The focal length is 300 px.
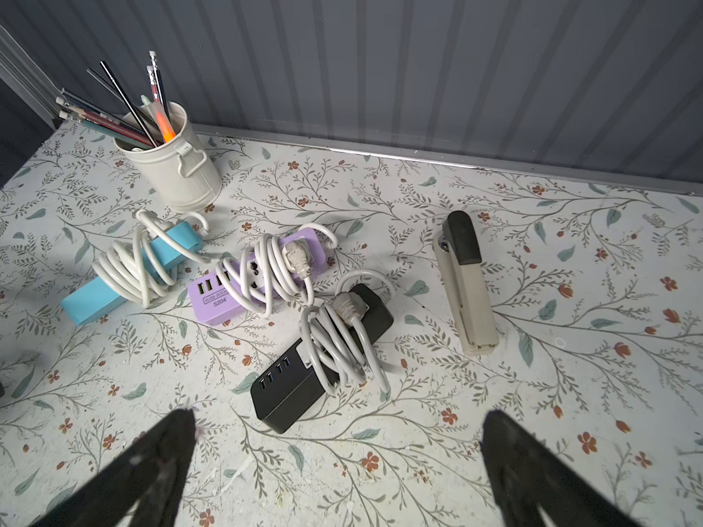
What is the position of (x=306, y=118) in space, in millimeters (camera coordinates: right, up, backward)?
(-78, 231, -500)

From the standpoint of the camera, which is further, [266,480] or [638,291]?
[638,291]

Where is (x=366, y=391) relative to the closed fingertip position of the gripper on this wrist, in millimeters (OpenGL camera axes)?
(18, -81, -228)

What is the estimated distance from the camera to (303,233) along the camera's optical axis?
35.2cm

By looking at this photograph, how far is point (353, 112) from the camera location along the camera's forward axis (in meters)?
0.47

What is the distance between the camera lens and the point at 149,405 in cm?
32.7

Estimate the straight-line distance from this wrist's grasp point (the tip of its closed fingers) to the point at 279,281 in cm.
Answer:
24.3

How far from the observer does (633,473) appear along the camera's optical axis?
11.18 inches

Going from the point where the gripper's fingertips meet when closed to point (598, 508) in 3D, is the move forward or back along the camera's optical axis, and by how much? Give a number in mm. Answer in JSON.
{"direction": "back", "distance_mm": 35}

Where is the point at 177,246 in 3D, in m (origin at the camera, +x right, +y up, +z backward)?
(-0.196, 0.018, -0.324)

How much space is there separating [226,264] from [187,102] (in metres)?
0.38

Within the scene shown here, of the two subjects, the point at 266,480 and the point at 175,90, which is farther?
the point at 175,90

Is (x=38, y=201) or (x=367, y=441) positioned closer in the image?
(x=367, y=441)

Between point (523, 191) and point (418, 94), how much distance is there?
0.20 m

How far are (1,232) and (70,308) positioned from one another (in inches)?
11.31

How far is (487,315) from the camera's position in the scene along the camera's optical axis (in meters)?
0.32

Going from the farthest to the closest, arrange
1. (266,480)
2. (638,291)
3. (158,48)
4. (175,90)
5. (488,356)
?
(175,90), (158,48), (638,291), (488,356), (266,480)

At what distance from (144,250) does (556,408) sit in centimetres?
47.5

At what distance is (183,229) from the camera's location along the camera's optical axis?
13.93 inches

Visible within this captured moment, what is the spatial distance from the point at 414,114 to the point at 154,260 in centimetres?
40.3

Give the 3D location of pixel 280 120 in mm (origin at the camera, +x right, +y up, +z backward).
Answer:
(-127, 237, -515)

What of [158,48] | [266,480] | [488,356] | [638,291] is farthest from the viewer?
[158,48]

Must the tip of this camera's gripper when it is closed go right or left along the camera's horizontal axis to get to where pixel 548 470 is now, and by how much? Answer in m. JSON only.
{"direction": "right", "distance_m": 0.048}

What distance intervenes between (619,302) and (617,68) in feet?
0.82

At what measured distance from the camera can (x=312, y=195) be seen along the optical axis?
0.45 meters

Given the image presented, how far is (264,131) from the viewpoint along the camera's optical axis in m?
0.54

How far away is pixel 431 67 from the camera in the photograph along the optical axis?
390 millimetres
